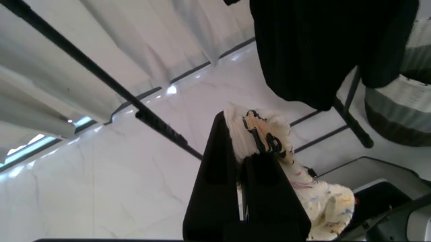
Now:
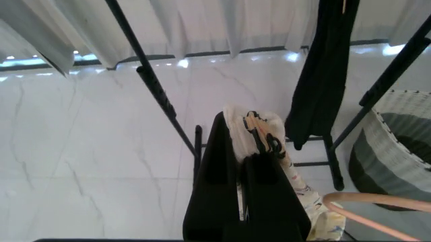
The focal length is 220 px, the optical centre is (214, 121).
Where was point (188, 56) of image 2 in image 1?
[173, 82]
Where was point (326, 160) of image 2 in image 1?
[344, 124]
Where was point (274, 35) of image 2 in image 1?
[244, 29]
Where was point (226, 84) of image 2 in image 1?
[219, 92]
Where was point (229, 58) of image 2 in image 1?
[211, 68]
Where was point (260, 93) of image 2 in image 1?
[254, 87]
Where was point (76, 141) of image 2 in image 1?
[103, 204]
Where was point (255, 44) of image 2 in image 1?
[230, 45]
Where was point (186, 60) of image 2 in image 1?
[173, 86]
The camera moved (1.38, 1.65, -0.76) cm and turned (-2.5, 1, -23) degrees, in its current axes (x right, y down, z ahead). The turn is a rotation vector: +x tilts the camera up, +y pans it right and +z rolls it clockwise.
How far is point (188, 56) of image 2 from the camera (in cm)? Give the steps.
Same point in image 1: (173, 82)
Lens distortion: small
With the camera's turn undone = (173, 82) rotated by (2.5, -1, 23) degrees = (189, 58)
Disparity in y = 58 - 56 = 2 px, too small to triangulate
Depth ~ 159.9 cm
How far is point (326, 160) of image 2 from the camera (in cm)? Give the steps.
Same point in image 1: (344, 124)
Lens distortion: small
With the camera's turn undone = (344, 124) rotated by (2.5, -1, 23) degrees = (329, 164)
Disparity in y = 164 - 160 = 4 px, too small to triangulate
Depth ~ 112.3 cm
